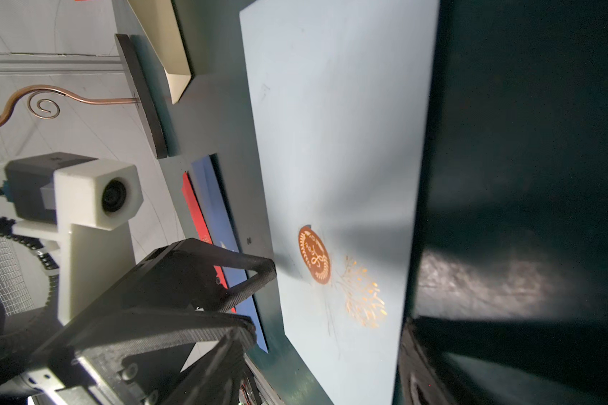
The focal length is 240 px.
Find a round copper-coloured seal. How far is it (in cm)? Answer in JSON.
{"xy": [315, 255], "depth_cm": 13.5}
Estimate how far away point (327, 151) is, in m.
0.104
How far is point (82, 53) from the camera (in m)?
0.609
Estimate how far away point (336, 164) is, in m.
0.102
